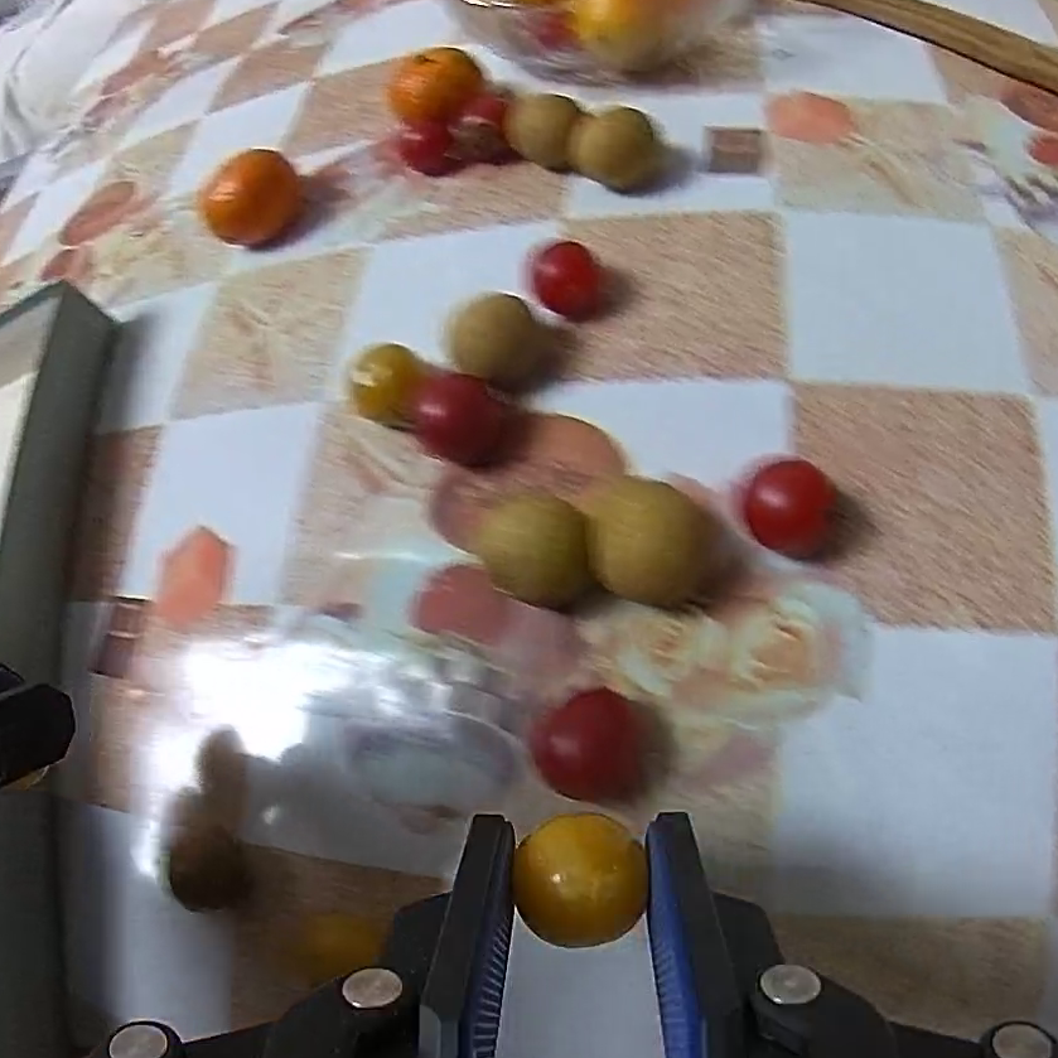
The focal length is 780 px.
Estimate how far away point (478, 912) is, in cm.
8.9
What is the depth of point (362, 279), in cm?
22.6
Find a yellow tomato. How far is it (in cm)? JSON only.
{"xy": [576, 874], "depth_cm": 10.5}
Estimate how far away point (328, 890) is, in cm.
17.8
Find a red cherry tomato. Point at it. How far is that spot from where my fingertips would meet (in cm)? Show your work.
Where the fingertips would meet: at (582, 859), depth ≈ 12.9 cm
Red cherry tomato: at (786, 505), depth ≈ 15.9 cm
Ahead = object depth - fingertip depth = 15.9 - 12.9 = 3.0 cm
Right of the fingertips ≈ 4.4 cm
Down from the fingertips ≈ -6.6 cm
Distance = √(ahead² + right² + down²) = √(3.0² + 4.4² + (-6.6)²) = 8.5 cm
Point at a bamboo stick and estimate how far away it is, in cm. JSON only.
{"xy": [969, 37], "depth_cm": 19.6}
